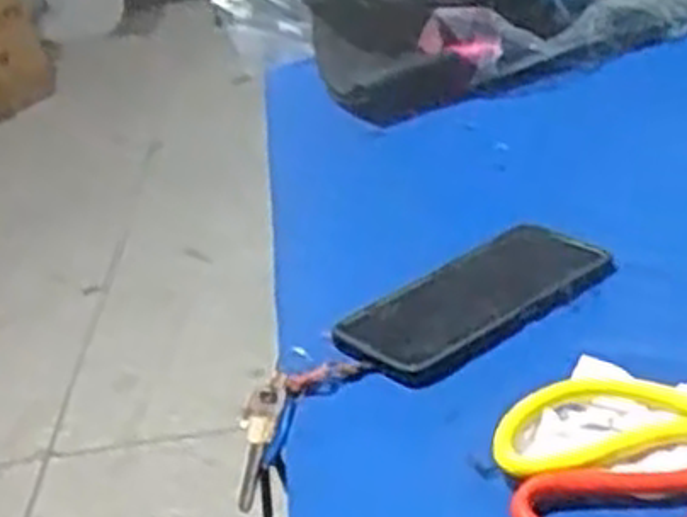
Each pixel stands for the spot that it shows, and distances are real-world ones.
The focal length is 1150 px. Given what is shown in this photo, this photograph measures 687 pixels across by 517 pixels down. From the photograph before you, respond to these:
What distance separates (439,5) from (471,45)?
50 millimetres

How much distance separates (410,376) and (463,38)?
0.448 metres

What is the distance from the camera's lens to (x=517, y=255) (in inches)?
27.86

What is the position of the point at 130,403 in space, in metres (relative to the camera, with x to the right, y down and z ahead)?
(-0.364, 0.252, 2.033)

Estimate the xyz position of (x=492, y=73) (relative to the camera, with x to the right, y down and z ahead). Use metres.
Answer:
(0.127, -0.156, 0.977)

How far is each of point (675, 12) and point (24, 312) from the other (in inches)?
66.21

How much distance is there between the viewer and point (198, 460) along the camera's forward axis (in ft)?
5.991

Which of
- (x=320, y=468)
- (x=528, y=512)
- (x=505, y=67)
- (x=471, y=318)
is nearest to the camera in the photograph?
(x=528, y=512)

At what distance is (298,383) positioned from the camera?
0.620m

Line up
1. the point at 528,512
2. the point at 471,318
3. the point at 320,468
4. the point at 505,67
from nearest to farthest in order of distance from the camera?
the point at 528,512 → the point at 320,468 → the point at 471,318 → the point at 505,67

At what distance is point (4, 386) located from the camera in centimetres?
219.7

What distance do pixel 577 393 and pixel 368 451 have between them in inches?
4.24

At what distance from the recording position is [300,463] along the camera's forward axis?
58.0 cm

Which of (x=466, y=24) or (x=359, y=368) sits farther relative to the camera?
(x=466, y=24)

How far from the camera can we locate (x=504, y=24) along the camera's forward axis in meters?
0.976

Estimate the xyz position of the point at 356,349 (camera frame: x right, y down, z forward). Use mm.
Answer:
(8, 51, 640)

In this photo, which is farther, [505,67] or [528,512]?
[505,67]

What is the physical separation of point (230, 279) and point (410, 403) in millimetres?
1748

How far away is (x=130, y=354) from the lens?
2.207 meters

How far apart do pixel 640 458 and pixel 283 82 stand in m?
0.682

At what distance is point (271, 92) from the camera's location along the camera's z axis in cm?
110.9

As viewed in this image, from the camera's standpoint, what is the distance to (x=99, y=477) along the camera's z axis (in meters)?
1.863
